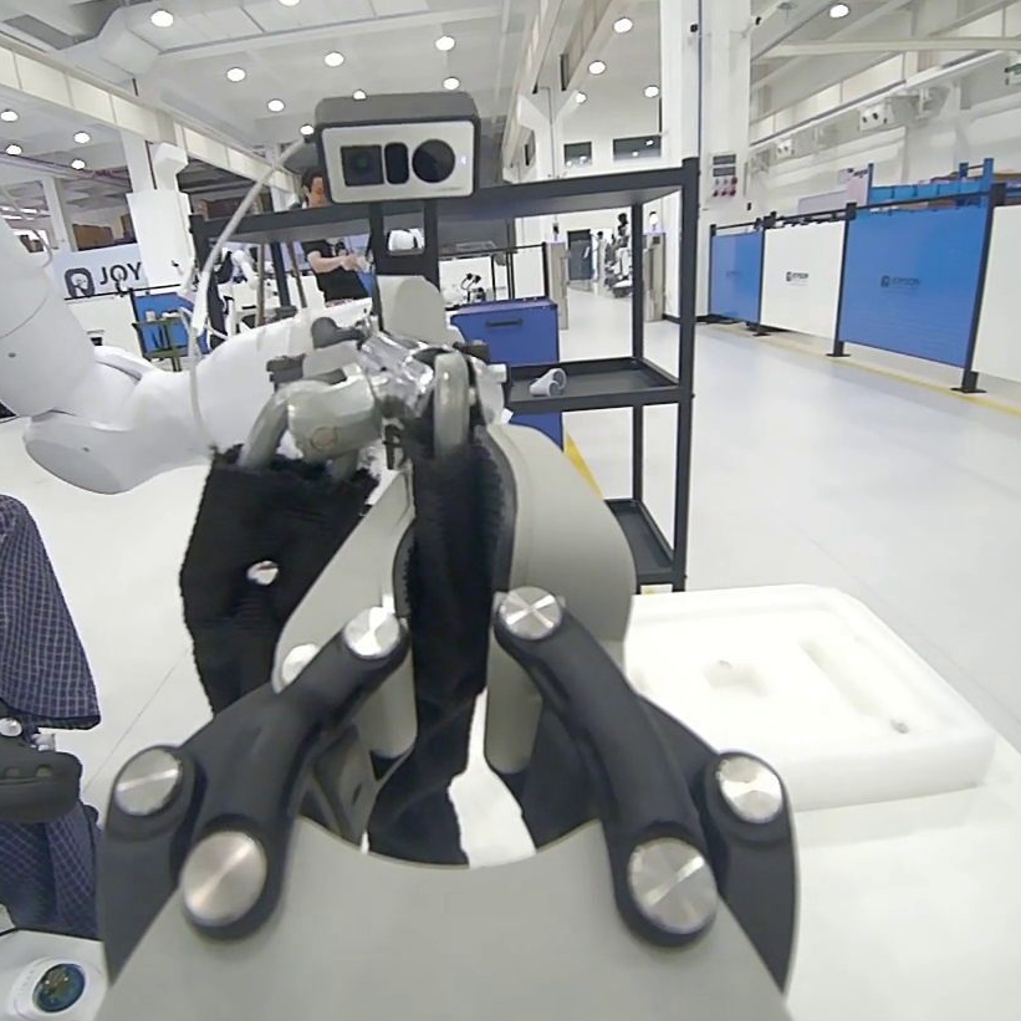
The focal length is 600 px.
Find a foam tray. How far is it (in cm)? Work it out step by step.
Position in the image: (803, 680)
Opposite edges: (679, 593), (941, 791)
Size in pixels = √((941 - 679)² + (791 - 593)²) = 328 px
True size ≈ 25.1 cm
Depth = focal length · true size / size in pixels = 600 · 25.1 / 328 = 45.9 cm
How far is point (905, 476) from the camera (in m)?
2.33
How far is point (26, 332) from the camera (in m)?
0.39
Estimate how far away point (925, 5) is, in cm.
475.5
